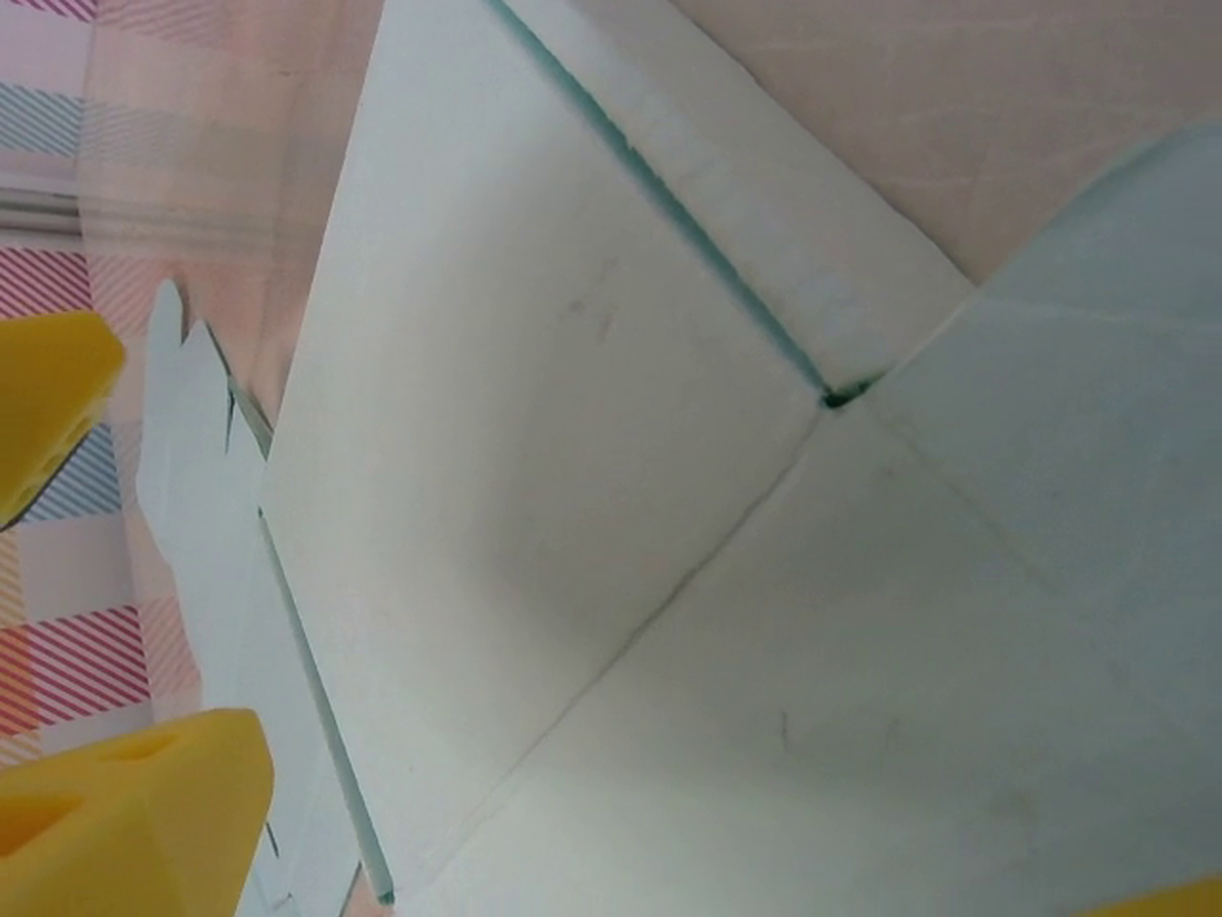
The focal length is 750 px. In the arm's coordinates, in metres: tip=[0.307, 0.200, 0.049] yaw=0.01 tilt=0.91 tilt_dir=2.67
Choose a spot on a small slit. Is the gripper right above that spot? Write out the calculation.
Small slit: pixel (837, 396)
Where the gripper would land: (680, 717)
Gap right in the image: about 0.022 m
Gap up in the image: about 0.043 m
Image right, in the arm's axes = (cos(yaw), sin(yaw)) = (cos(0.01), sin(0.01)) = (1.000, 0.010)
Image up, in the arm's axes = (-sin(yaw), cos(yaw)) = (-0.010, 1.000)
Move = gap right * image right + gap up * image up = 0.022 * (1.000, 0.010) + 0.043 * (-0.010, 1.000) = (0.022, 0.043) m
Goal = tip + move = (0.307, 0.200) + (0.022, 0.043) = (0.329, 0.243) m
Distance to move = sqrt(0.022^2 + 0.043^2) = 0.048 m
Lined up (within 0.02 m)? 0.048 >= 0.02, so no
